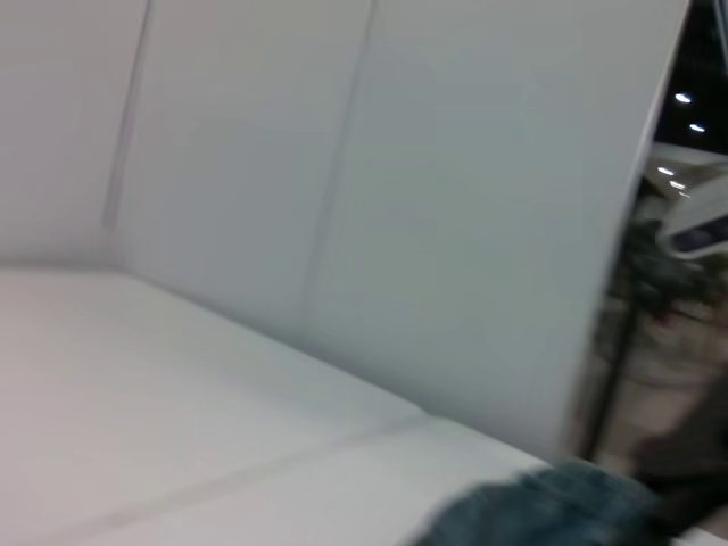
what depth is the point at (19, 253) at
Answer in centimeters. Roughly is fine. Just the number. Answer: 97
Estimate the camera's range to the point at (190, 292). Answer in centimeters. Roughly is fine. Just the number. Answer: 107
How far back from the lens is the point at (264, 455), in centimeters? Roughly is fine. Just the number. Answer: 60
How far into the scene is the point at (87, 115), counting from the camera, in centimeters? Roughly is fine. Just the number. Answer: 100
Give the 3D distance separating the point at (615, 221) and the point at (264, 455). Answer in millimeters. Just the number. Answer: 469
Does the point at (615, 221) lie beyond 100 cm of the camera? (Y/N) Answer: N
